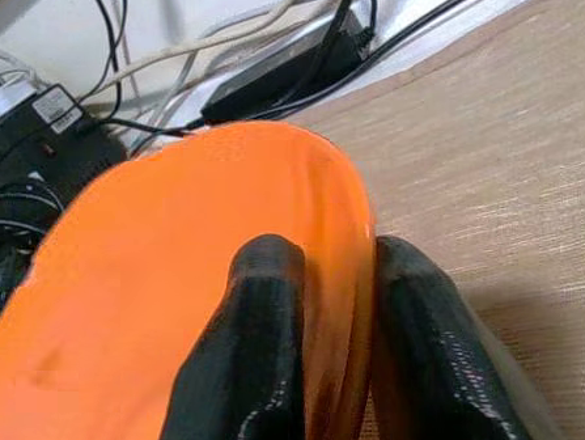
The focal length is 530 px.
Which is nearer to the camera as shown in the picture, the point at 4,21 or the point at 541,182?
the point at 541,182

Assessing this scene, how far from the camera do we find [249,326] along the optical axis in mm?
68

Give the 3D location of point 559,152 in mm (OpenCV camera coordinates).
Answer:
(89, -23, 174)

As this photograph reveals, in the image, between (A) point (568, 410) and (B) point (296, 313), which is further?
(A) point (568, 410)

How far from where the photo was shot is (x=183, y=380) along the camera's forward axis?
2.59 inches

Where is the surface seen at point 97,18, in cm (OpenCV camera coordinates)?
(-18.5, -19.1, 49.1)

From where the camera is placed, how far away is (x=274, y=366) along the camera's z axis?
63 mm

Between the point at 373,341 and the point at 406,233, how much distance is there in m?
0.112

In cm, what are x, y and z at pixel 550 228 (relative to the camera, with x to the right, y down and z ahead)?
(7.4, 0.2, 15.0)

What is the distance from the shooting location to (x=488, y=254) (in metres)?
0.156

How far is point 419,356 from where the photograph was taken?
0.218ft

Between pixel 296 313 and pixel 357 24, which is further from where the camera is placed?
pixel 357 24

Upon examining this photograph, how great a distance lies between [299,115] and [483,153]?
0.187 meters

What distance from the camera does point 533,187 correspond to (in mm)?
168

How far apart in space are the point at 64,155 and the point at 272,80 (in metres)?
0.226

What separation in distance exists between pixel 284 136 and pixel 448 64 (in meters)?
0.177

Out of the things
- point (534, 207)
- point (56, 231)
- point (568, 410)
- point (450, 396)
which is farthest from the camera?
point (56, 231)

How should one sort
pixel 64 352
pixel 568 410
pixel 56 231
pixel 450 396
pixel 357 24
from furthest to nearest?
pixel 357 24, pixel 56 231, pixel 64 352, pixel 568 410, pixel 450 396

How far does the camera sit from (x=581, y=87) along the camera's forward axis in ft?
0.637

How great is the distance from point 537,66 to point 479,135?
0.153 feet

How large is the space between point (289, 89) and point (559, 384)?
0.313 metres

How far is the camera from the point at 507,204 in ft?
0.555

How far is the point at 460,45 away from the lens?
0.954 feet
